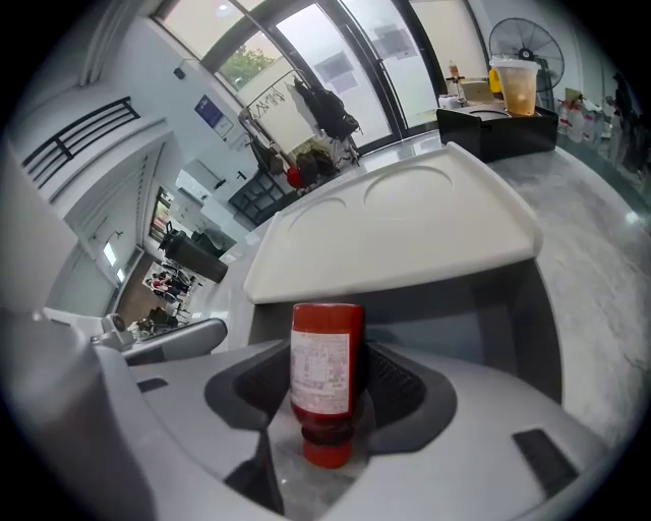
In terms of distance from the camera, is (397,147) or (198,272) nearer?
(198,272)

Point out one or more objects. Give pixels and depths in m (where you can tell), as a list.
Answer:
- open box (463,327): 0.094 m
- drink cup (516,84)
- small red bottle (326,371)

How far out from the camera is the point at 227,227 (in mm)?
2348

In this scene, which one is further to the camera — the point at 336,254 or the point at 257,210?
the point at 257,210

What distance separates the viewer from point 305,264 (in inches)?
5.31

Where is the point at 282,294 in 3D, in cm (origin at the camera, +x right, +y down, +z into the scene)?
(-4.2, 2.7, 12.8)

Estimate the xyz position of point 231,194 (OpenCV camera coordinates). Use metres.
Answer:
(-1.553, -1.083, 2.045)

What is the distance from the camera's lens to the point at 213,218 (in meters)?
2.168

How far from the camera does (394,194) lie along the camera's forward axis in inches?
4.92

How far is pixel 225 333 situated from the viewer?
0.131 metres

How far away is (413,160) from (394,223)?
0.299 feet

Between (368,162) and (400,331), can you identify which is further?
(368,162)

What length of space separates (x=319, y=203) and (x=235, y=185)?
9.211 feet

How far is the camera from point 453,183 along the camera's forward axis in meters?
0.098

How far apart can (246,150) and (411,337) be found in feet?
8.586

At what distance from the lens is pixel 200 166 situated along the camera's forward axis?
176.3 cm

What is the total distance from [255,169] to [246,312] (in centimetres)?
245.1

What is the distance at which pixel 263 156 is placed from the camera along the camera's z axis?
1.704m
